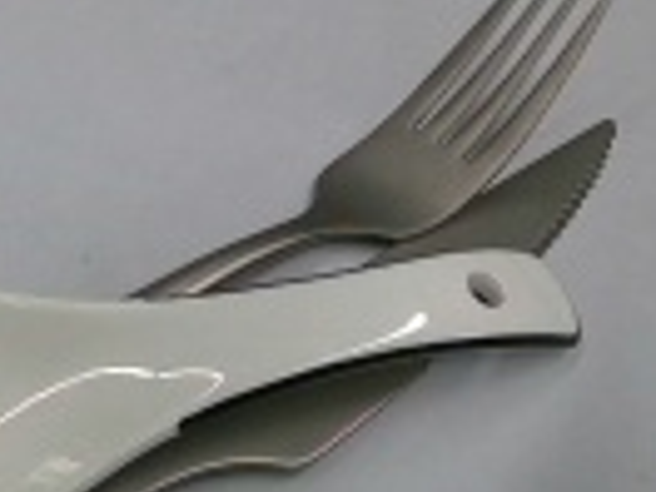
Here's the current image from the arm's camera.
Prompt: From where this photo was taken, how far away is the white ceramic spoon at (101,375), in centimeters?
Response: ~13.5 centimeters

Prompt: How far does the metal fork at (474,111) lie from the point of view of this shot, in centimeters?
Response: ~20.1 centimeters

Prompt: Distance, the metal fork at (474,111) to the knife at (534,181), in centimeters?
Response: ~2.0 centimeters

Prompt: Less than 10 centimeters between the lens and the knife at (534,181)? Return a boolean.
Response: false

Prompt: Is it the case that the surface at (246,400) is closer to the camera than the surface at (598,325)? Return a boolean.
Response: true

